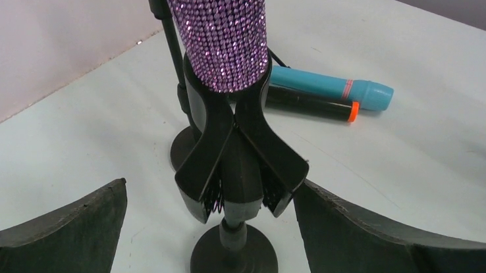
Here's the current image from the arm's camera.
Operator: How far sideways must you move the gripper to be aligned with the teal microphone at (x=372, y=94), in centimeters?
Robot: right by 25.2 centimeters
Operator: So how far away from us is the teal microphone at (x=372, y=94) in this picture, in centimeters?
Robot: about 44.1 centimeters
